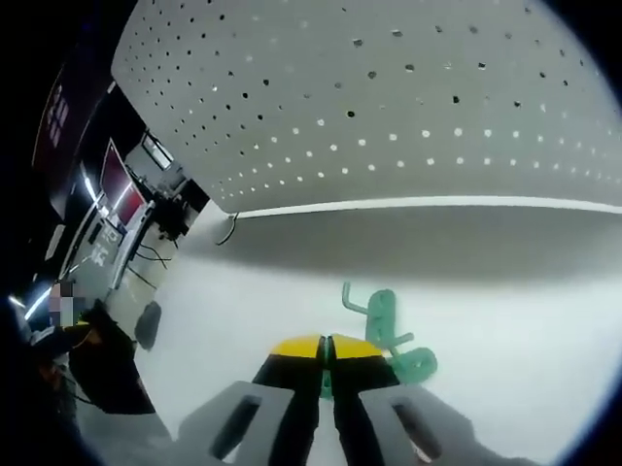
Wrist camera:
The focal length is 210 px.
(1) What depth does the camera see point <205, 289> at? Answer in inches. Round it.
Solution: 10 inches
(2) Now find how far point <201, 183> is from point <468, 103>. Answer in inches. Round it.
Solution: 13 inches
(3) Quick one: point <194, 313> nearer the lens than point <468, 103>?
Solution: Nope
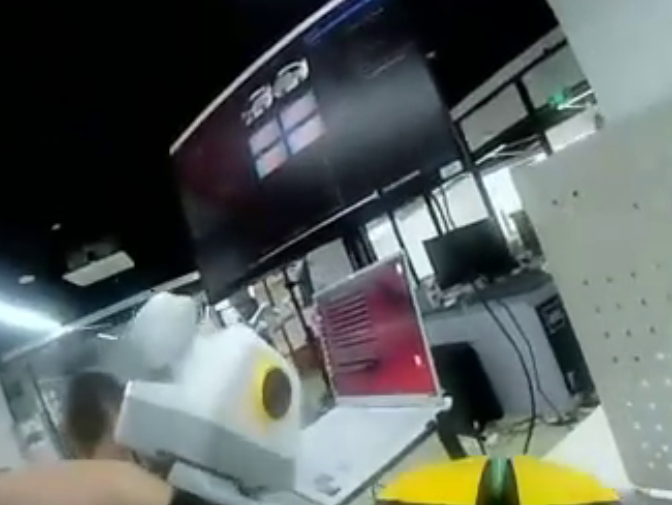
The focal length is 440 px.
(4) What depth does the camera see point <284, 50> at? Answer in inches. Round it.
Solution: 27 inches
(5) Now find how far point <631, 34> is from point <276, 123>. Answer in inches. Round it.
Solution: 99 inches
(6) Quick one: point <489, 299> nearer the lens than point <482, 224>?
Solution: Yep
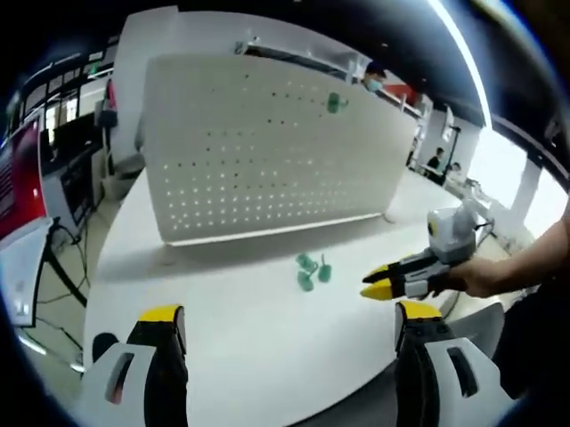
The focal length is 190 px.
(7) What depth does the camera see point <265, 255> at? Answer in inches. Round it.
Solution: 15 inches
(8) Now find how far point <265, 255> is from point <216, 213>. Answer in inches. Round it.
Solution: 5 inches
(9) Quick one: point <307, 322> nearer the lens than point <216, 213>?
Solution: Yep
